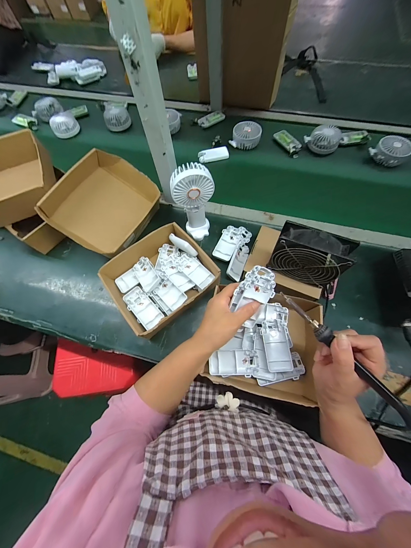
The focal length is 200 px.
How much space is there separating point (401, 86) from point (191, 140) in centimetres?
119.7

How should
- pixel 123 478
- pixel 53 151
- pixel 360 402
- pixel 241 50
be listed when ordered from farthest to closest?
pixel 53 151, pixel 241 50, pixel 360 402, pixel 123 478

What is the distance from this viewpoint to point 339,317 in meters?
0.439

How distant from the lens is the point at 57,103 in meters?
0.757

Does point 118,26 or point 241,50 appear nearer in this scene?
point 118,26

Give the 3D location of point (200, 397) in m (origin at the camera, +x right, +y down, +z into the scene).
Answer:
(-0.013, 0.283, 0.466)

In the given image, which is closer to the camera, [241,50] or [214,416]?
[214,416]

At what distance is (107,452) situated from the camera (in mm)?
220

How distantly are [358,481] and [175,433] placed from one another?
23.1cm

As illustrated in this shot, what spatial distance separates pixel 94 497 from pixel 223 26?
997mm

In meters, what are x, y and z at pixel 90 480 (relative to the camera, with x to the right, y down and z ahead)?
(-0.102, 0.184, 0.181)

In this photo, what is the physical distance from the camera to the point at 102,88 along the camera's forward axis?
0.913 meters

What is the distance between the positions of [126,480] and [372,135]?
98.1 centimetres

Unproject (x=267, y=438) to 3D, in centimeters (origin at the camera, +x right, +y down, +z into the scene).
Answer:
(8.2, 22.0, 27.2)

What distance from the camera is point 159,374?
340 mm

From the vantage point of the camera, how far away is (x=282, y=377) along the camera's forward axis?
0.394m

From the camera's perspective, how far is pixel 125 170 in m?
0.529

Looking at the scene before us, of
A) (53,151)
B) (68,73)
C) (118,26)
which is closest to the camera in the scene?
(118,26)

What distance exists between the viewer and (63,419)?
1.045m

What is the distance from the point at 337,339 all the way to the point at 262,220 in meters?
0.366

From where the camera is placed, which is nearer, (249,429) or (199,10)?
(249,429)

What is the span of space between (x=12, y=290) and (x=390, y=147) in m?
1.119

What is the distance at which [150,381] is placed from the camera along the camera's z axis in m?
0.343
